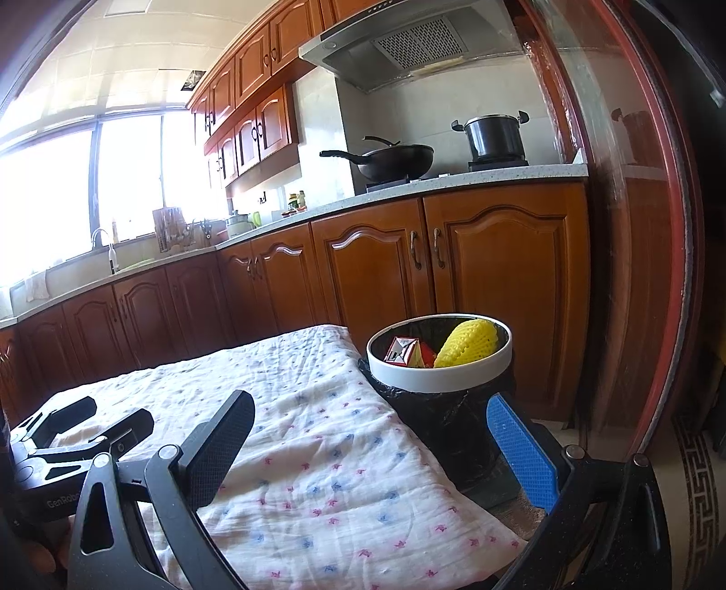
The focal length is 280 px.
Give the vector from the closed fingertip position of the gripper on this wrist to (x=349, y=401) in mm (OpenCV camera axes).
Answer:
(-22, 62, 163)

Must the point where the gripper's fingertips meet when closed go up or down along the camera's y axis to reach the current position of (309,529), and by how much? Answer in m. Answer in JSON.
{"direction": "down", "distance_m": 0.111}

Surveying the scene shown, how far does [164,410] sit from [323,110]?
1.355 meters

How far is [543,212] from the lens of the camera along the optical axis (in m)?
0.520

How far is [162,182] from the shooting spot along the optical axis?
5.207 ft

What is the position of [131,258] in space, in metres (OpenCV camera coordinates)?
(-1.602, -0.351, 1.363)

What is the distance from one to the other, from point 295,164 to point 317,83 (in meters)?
0.670

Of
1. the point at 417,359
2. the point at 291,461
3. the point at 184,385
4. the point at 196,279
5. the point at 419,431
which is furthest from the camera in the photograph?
the point at 196,279

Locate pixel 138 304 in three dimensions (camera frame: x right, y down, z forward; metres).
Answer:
(-1.230, -0.035, 1.119)

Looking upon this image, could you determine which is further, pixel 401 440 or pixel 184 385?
pixel 184 385

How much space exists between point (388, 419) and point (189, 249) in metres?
1.959

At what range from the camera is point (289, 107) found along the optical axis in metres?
1.162

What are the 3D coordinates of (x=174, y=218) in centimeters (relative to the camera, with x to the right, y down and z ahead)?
(-135.7, -64.4, 154.0)

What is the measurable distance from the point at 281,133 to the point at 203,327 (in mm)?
1182

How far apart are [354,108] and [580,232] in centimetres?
115.7

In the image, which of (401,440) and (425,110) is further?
(425,110)

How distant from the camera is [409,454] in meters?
0.202

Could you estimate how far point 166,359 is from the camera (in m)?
1.249

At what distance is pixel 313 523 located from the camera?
0.486 ft

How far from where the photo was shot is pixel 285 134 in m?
1.222

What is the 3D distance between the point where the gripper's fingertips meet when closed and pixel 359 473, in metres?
0.109

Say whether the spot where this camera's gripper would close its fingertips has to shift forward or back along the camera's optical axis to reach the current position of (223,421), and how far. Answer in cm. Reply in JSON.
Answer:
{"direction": "back", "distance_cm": 4.6}

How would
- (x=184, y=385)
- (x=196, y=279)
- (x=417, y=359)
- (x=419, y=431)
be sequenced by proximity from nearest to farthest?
(x=419, y=431)
(x=417, y=359)
(x=184, y=385)
(x=196, y=279)

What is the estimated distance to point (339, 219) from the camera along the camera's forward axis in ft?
2.858

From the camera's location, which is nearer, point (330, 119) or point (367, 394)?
point (367, 394)

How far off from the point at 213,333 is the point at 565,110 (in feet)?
6.694

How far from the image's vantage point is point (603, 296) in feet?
1.795
